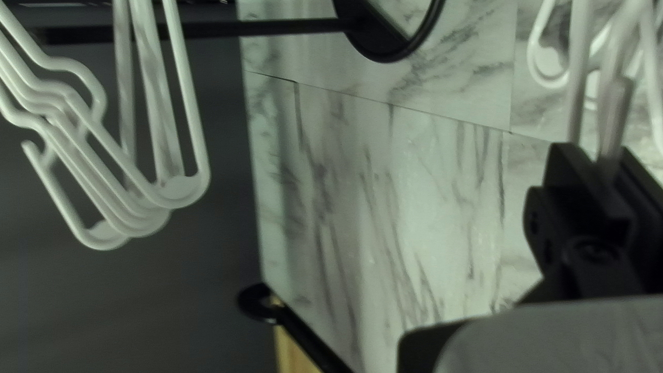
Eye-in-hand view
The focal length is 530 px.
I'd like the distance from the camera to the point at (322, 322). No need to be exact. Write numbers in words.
six hundred thirty-one millimetres
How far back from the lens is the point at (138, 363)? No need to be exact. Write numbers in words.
eight hundred fifty-six millimetres
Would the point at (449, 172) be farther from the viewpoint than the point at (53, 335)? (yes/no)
no
